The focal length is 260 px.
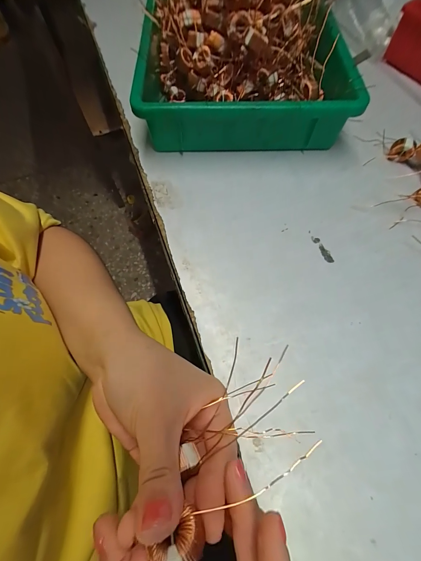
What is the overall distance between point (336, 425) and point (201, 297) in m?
0.151

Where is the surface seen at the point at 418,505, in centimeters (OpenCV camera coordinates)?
(14.4, 15.7, 17.4)

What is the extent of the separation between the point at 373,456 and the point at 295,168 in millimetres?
295

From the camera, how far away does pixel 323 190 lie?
0.992 feet

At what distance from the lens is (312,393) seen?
0.206m

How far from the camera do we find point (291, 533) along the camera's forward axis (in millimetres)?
168

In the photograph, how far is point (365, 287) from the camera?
0.248 m

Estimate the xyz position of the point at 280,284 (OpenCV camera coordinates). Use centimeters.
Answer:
(6.6, 0.4, 24.6)

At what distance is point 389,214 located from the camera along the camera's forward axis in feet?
0.913

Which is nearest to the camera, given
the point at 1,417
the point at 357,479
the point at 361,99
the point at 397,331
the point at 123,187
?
the point at 1,417

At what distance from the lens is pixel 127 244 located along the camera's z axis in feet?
3.706

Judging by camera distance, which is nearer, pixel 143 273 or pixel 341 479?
pixel 341 479

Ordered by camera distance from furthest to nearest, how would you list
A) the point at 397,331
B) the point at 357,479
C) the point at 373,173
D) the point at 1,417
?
the point at 373,173
the point at 397,331
the point at 357,479
the point at 1,417

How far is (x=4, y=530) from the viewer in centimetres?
14.2

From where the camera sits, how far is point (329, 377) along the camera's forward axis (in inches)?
8.32

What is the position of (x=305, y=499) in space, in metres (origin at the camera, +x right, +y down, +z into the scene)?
(0.066, 0.155, 0.176)

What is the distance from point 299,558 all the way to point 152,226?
109.9cm

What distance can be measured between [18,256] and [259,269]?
21.7 cm

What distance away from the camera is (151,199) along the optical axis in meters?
0.296

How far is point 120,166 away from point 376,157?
1.075m

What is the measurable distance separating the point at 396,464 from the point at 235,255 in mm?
211

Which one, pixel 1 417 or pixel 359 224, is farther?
pixel 359 224

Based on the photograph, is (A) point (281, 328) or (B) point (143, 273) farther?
(B) point (143, 273)
